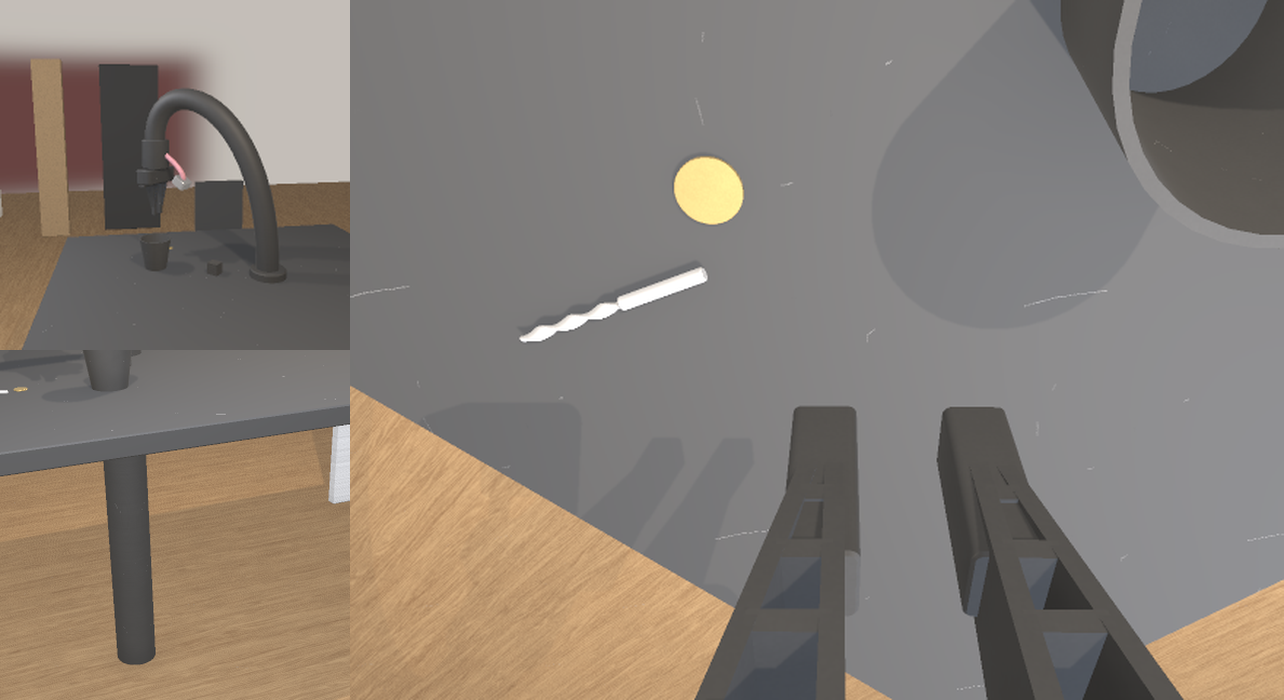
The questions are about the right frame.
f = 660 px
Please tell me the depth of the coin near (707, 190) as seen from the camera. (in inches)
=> roughly 8.3 inches
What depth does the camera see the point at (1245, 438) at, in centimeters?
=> roughly 26.0 centimeters
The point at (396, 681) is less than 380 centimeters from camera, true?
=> yes
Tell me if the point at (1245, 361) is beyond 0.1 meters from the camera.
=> yes
